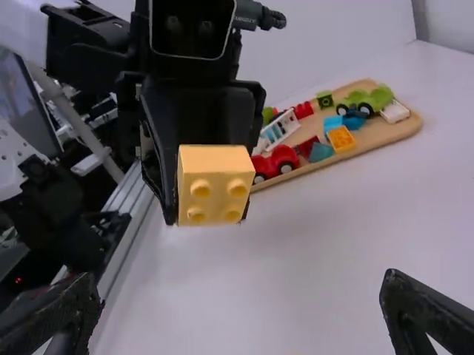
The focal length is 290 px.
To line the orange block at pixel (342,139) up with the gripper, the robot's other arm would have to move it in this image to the left.
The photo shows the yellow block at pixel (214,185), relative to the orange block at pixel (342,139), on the left.
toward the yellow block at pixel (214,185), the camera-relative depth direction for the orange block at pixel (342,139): closer
